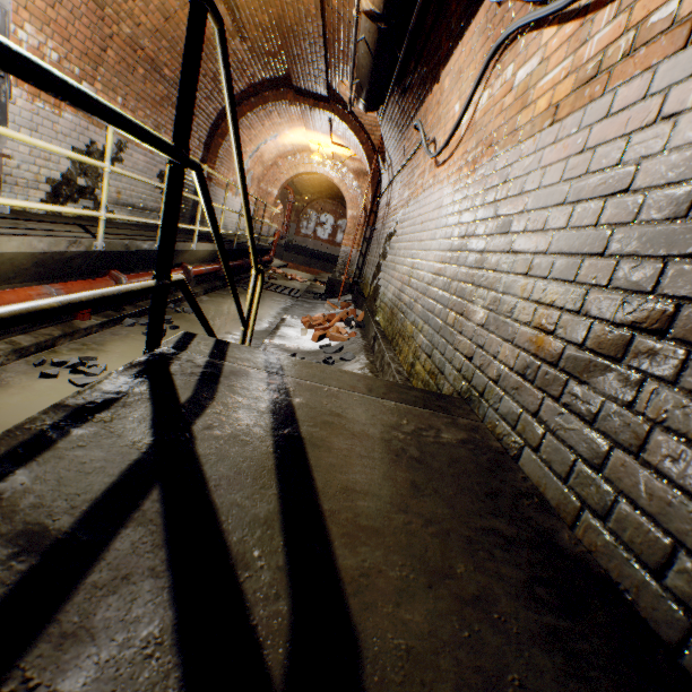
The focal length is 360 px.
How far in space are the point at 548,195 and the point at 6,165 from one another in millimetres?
5439

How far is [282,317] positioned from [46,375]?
4.41 meters

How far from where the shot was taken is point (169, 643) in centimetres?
49

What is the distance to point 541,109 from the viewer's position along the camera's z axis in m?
1.68

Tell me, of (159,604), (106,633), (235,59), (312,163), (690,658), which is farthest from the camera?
(312,163)

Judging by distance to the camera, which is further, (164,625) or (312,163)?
(312,163)

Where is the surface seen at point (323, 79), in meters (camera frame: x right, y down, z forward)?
(-0.45, -5.54, 7.47)

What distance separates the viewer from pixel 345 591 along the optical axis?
2.07ft

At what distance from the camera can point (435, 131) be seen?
3.87 m

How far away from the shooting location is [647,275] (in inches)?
36.4

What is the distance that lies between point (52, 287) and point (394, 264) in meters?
3.78

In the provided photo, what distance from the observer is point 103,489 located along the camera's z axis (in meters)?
0.71

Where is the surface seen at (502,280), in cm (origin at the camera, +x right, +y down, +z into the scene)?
(74, -31, 170)

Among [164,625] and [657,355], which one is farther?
[657,355]

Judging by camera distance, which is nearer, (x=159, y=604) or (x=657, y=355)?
(x=159, y=604)

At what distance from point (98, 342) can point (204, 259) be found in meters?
3.93

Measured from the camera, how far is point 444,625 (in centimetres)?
62

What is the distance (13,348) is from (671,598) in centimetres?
401

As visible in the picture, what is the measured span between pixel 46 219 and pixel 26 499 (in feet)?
15.9

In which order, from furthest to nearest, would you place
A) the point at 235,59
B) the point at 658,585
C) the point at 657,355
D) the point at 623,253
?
the point at 235,59
the point at 623,253
the point at 657,355
the point at 658,585

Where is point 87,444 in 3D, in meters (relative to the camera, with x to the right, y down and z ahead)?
(-0.58, 0.22, 0.81)

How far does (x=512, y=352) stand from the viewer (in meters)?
1.47

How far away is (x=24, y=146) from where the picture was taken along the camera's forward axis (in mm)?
4163
